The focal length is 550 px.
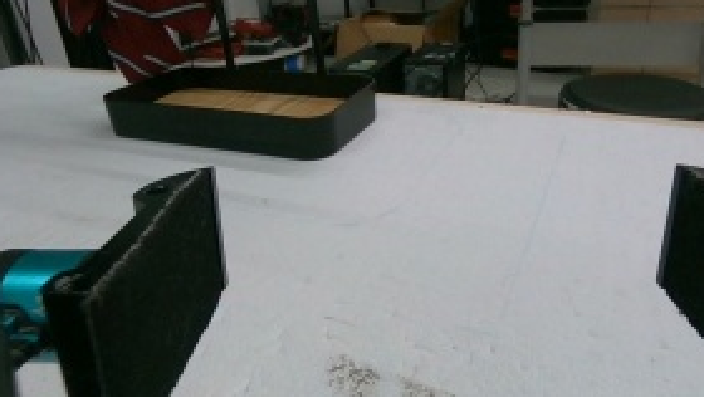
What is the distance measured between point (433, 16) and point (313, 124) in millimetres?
2444

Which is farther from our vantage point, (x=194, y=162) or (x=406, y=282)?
(x=194, y=162)

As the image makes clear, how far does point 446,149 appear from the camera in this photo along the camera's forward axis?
36.3 cm

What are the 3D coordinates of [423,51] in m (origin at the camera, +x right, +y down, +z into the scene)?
(0.256, -0.521, 1.904)

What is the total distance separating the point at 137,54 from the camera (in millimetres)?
466

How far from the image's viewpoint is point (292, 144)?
36.2cm

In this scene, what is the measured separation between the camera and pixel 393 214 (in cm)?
29.2

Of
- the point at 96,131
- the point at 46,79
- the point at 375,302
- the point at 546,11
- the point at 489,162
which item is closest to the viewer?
the point at 375,302

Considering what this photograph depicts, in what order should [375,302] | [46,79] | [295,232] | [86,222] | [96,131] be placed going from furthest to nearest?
[46,79]
[96,131]
[86,222]
[295,232]
[375,302]

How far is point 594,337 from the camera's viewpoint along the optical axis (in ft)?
0.652

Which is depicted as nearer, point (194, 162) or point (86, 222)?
point (86, 222)

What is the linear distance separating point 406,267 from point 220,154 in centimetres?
18.9

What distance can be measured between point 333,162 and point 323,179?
25mm

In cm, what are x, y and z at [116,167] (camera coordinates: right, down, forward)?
(-15.9, -2.2, 38.0)

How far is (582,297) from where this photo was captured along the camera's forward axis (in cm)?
21.9

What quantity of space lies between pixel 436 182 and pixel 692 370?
6.67 inches

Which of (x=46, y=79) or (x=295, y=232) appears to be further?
(x=46, y=79)

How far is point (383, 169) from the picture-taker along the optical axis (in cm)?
34.1

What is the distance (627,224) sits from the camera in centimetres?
26.3

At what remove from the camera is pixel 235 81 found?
48.1cm

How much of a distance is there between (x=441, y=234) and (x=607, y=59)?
1.765m

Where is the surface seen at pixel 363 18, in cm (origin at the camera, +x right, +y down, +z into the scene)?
(6.3, -94.7, 284.0)

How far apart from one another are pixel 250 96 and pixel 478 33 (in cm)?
261.8
